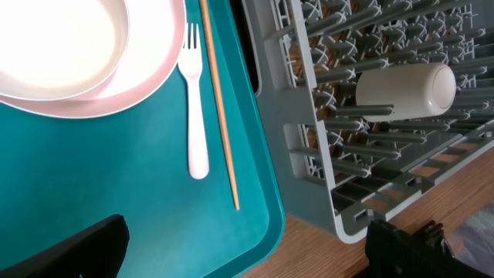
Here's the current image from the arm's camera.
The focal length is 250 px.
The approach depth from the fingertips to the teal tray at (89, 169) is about 125 millimeters.
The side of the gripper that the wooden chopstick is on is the left.
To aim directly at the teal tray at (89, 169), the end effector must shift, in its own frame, down.
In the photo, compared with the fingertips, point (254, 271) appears lower.
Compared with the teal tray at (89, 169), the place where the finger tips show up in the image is lower.
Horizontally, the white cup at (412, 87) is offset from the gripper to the right.
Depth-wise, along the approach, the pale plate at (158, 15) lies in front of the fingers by 199 millimeters.
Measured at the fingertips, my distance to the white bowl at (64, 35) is 229 millimeters.
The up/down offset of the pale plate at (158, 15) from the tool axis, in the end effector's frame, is 74 millimeters up.
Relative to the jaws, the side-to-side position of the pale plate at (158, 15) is 86 millimeters left.
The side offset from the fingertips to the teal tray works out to 146 millimeters left.
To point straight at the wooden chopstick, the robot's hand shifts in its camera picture up.
